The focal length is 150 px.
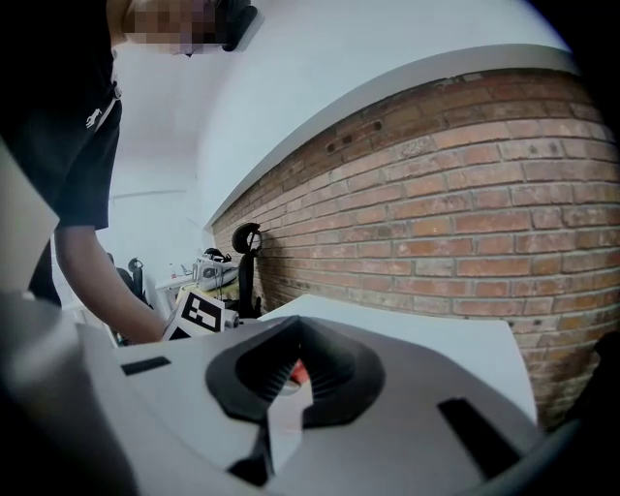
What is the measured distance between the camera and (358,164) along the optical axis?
1.460 ft

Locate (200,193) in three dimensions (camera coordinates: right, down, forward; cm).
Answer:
(-164.1, -81.7, 183.2)

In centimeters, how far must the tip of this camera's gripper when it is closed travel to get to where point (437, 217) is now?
43.2

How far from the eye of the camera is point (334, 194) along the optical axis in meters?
0.54

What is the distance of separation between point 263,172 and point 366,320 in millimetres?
833

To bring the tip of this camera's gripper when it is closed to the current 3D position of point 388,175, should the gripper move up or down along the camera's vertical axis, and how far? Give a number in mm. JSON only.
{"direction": "up", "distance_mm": 272}

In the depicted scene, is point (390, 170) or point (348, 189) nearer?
point (390, 170)

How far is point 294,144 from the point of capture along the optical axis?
52.6 cm

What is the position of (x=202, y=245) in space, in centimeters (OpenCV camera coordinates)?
(-164.5, -3.3, 198.1)

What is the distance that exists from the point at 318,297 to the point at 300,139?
0.68 meters

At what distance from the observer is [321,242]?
61.9 centimetres

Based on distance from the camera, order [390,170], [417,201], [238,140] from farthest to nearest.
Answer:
[238,140] > [390,170] > [417,201]

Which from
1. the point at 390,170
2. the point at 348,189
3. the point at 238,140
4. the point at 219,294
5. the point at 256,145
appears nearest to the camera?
the point at 390,170

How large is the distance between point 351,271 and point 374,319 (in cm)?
18.8

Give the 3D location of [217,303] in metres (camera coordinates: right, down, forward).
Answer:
(-0.132, 0.080, 0.183)

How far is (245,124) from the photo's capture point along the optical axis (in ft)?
2.16

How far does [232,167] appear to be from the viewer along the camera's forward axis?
0.83m

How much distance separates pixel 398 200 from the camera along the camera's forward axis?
0.39 m

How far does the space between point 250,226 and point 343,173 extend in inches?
20.46

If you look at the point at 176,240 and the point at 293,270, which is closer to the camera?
the point at 293,270

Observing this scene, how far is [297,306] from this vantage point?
61.5cm

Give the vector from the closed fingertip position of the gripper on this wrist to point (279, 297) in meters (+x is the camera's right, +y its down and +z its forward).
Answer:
(-0.193, 0.282, 0.834)

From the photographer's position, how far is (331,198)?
0.55m

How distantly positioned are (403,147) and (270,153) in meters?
0.50

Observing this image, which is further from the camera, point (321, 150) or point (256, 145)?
point (256, 145)

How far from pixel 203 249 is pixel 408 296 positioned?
2.51 meters

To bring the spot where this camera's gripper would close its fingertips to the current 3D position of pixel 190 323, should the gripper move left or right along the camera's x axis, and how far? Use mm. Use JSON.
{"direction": "left", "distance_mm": 126}
